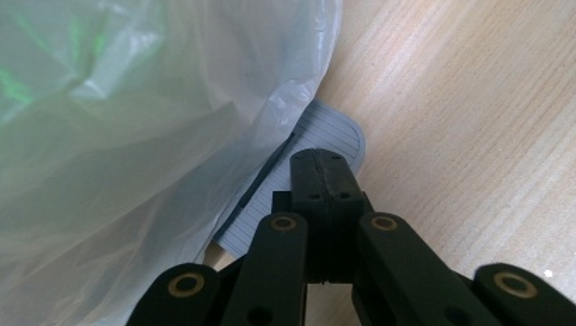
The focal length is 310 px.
Measured from the camera, is the point at (401,242) farther than the point at (262,131)? Return a boolean. false
How far is the point at (439,20) from me, looking through this camera? Round it. Use a full sentence. The point at (439,20) lies at roughly 5 inches from the camera.
Could you tell me how far apart the point at (333,218) and the point at (439,20) really are? Round it. Use a full sentence. The vector from the point at (333,218) to the point at (439,20) has a length of 4 inches.
If I'm looking through this camera, how far away is the point at (333,218)? Round it. Use a full sentence. The camera is separated from the point at (333,218) by 3 inches.
How far is it from the point at (506,111) over to the point at (401,242)? Round it. Use a full sentence. Going straight from the point at (506,111) to the point at (401,242) covers 3 inches.
